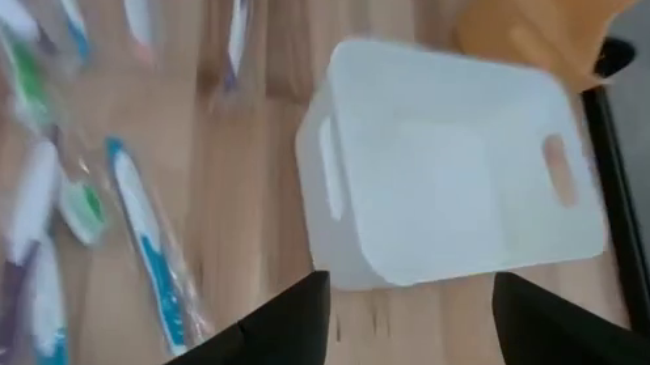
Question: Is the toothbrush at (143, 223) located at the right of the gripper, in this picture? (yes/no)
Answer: no

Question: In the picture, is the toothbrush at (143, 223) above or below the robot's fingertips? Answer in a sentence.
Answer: In the picture, the toothbrush at (143, 223) is above the robot's fingertips.

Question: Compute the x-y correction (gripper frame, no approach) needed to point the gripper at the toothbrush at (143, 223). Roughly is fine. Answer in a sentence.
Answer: It's 14 cm to the left and 3 cm down in the gripper's frame.

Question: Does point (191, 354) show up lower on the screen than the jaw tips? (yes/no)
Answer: Yes.

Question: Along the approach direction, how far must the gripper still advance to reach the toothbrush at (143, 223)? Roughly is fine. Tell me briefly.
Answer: 12 cm or so.

